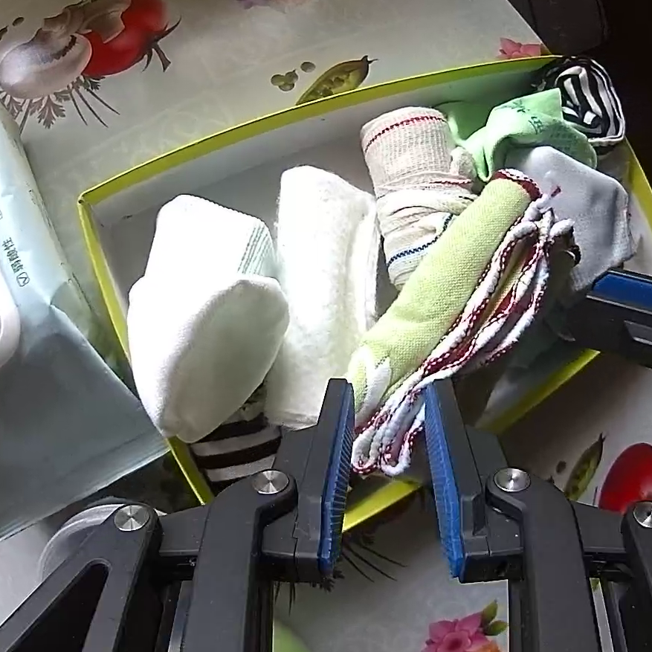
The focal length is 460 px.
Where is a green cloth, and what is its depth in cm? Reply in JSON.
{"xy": [439, 286], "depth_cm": 14.6}
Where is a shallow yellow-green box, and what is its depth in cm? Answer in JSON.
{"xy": [237, 166], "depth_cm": 19.0}
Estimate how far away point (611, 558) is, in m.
0.063
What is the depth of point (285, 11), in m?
0.224
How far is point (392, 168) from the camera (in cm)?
18.1
